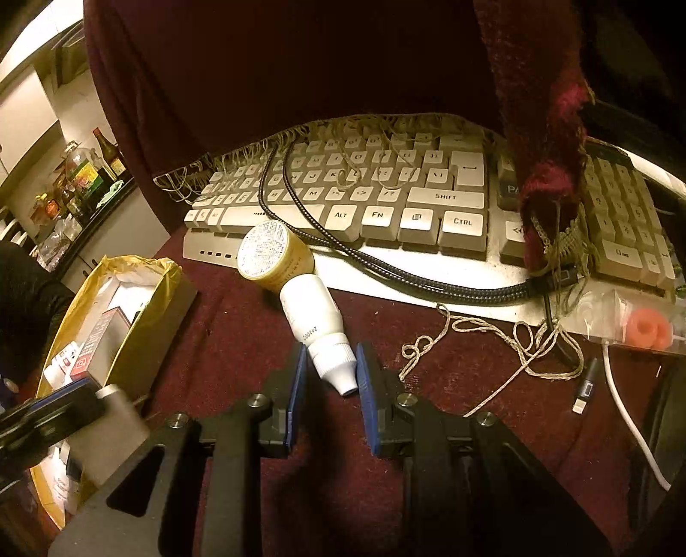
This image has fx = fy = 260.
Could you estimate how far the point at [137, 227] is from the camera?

29.8 in

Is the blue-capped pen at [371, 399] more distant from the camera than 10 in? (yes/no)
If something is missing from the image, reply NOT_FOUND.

NOT_FOUND

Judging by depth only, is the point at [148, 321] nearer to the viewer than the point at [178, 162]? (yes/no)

yes

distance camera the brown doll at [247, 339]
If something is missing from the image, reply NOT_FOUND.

NOT_FOUND

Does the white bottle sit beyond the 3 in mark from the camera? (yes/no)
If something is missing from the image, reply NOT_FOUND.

yes

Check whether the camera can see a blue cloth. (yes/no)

no

